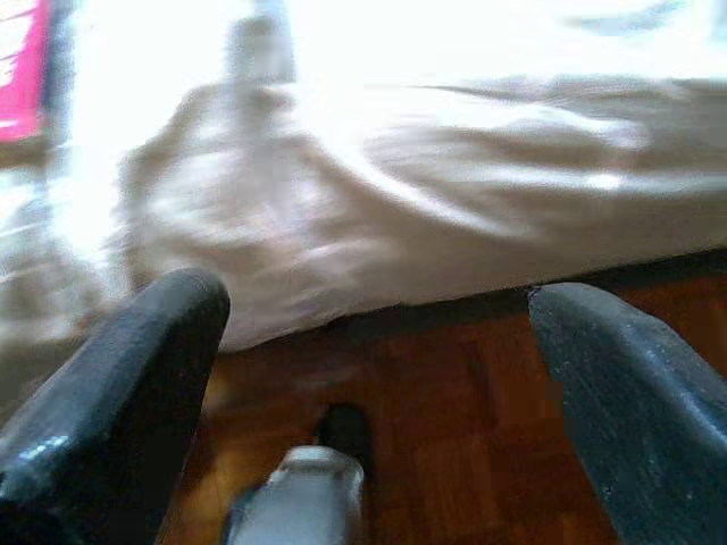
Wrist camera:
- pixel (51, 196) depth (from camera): 255 mm
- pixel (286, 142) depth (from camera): 262 mm
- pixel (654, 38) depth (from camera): 263 mm
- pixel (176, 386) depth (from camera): 76 mm
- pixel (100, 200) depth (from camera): 253 mm
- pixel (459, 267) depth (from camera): 314 mm
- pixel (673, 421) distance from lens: 61 mm
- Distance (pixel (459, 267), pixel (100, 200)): 222 mm
